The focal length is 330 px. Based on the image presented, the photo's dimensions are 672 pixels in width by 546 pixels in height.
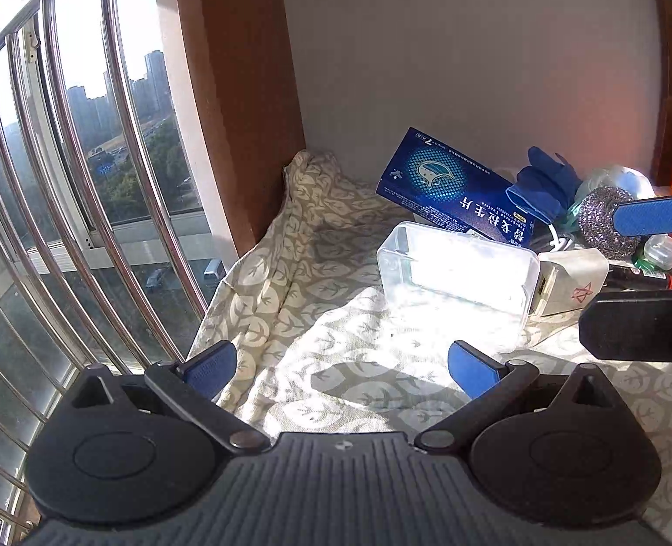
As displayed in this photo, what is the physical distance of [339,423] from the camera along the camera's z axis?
0.140 m

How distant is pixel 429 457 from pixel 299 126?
0.298m

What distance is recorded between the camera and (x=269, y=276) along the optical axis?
7.78 inches

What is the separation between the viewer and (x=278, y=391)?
15.8 centimetres

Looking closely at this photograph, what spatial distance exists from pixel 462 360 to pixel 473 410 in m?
0.051

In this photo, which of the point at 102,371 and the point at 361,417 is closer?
the point at 102,371

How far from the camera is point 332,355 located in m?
0.173

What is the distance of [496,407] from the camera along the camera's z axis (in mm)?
70

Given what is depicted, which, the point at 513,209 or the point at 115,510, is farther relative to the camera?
the point at 513,209

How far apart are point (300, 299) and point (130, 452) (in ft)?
0.541

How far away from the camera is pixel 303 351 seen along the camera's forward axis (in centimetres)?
17.8

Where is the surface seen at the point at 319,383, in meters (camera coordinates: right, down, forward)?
(-0.009, 0.057, 0.160)

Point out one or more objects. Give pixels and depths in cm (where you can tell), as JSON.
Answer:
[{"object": "barred window", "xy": [74, 204]}, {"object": "blue medicine box", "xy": [453, 191], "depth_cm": 19.0}, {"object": "steel wool scourer", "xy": [605, 221]}, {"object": "blue glove", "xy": [548, 187]}, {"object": "clear plastic container", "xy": [457, 282]}, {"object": "brown wooden post", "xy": [247, 117]}]

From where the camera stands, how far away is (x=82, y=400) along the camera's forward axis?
6.7 cm

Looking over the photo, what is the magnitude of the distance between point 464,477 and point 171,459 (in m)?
0.056

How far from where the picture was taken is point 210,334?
0.558ft

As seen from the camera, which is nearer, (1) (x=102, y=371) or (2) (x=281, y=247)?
(1) (x=102, y=371)

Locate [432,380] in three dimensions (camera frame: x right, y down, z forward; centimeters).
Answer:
(4.7, 5.3, 14.8)
